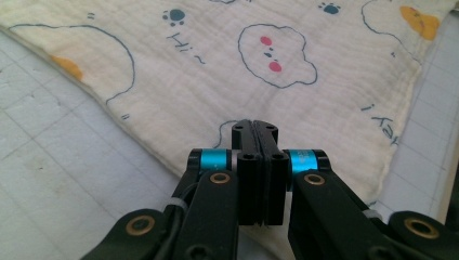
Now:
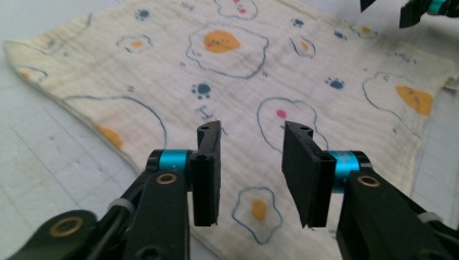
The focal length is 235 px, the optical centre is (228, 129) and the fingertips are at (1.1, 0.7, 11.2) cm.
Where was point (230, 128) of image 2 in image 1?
[206, 56]
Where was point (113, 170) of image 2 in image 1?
[73, 103]
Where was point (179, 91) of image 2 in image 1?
[148, 18]
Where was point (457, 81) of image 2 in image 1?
out of view
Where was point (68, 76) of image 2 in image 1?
[15, 2]
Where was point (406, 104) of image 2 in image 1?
[410, 27]
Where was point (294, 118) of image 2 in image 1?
[280, 45]
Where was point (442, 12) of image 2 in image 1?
out of view
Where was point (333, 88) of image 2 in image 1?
[327, 13]
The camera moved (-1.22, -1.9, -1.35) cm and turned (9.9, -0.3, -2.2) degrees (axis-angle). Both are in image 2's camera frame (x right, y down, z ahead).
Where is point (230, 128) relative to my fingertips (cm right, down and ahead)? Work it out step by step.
In image 1: (206, 56)
Lens distortion: small
With the camera's turn undone = (206, 56) rotated by (-9.9, 0.3, 2.2) degrees = (210, 98)
Parallax in y = 98 - 128 = -30 px
Pixels from centre = 98 - 129 = -31 px
Depth = (focal length * move down - pixels from centre * move ahead) / parallax = (235 * (-1.9) - (-31) * (-1.35)) / (-30) = (-446.5 - 41.85) / (-30) = -488.35 / (-30) = 16.3 cm
Right of the camera = (x - centre x) * depth / focal length = (230 - 228) * 16.3 / 235 = 0.1 cm
Down from the camera = (y - centre y) * depth / focal length = (128 - 129) * 16.3 / 235 = -0.1 cm
From the fingertips = (right, down, depth) - fingertips = (0.1, -0.1, 16.3) - (1.1, 0.7, 11.2) = (-1.0, -0.8, 5.1) cm
Would closing now pinch that exact spot? no
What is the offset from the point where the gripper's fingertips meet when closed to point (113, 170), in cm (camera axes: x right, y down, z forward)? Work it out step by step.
In image 1: (73, 103)
Lens distortion: small
With the camera's turn undone = (73, 103) rotated by (-9.9, 0.3, 2.2) degrees = (76, 138)
Parallax in x = 76 - 113 = -37 px
Pixels from centre = 76 - 228 = -152 px
Depth = (focal length * move right - pixels from centre * move ahead) / parallax = (235 * (-1.22) - (-152) * (-1.35)) / (-37) = (-286.7 - 205.2) / (-37) = -491.9 / (-37) = 13.3 cm
Right of the camera = (x - centre x) * depth / focal length = (113 - 228) * 13.3 / 235 = -6.5 cm
Down from the camera = (y - centre y) * depth / focal length = (170 - 129) * 13.3 / 235 = 2.3 cm
From the fingertips = (right, down, depth) - fingertips = (-6.5, 2.3, 13.3) - (1.1, 0.7, 11.2) = (-7.6, 1.6, 2.1) cm
Would closing now pinch that exact spot? no
